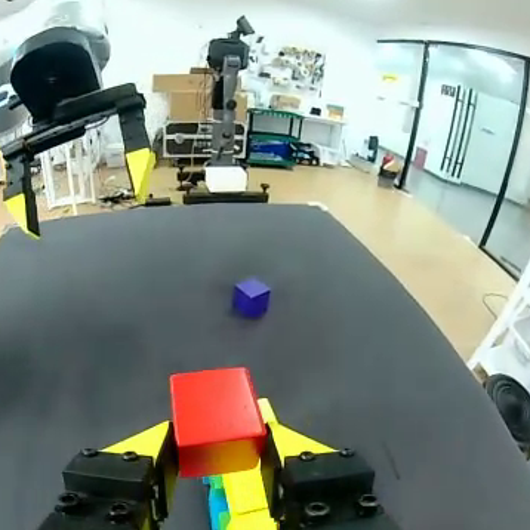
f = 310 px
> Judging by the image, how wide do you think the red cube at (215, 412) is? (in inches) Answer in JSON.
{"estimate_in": 1.1}
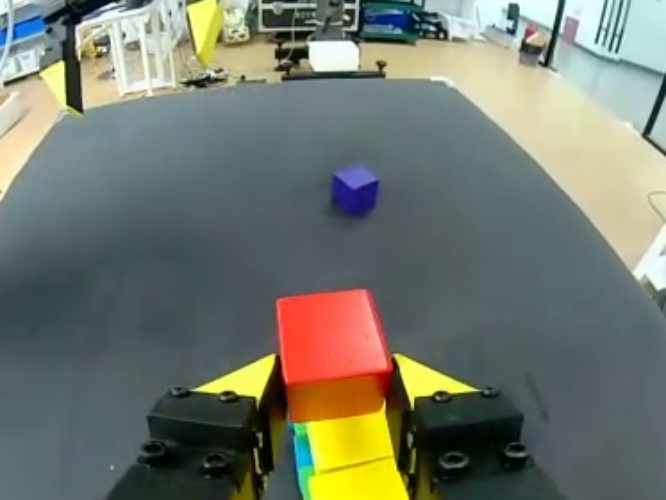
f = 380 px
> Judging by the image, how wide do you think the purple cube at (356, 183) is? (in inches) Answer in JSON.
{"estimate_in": 1.6}
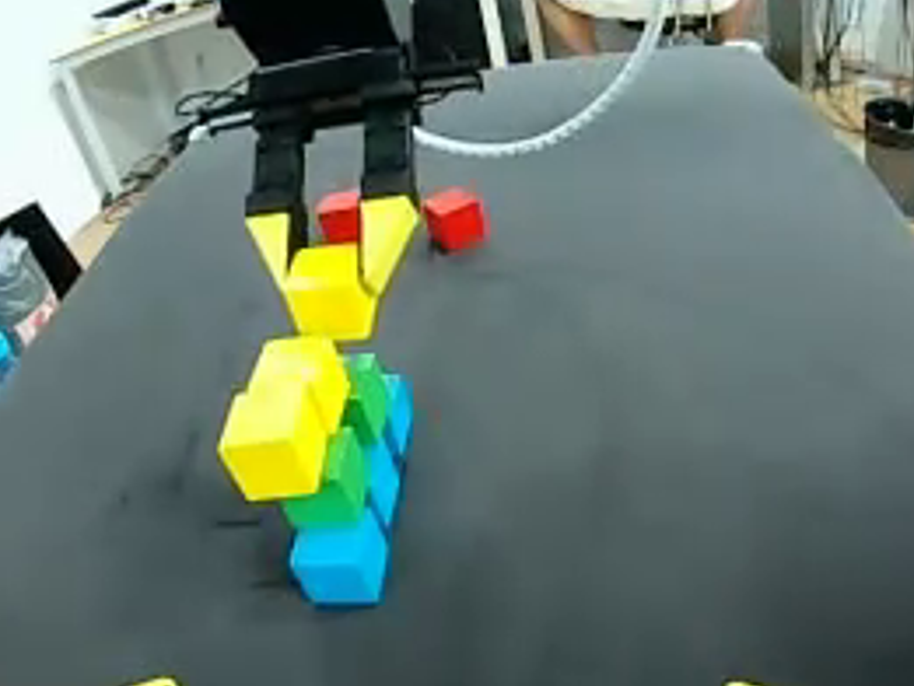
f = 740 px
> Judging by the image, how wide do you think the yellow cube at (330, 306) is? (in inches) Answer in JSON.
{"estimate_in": 1.4}
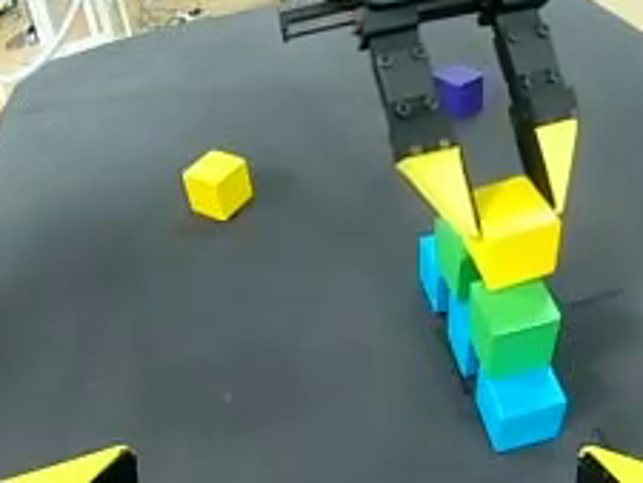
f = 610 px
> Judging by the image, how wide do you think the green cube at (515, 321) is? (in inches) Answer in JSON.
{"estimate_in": 1.3}
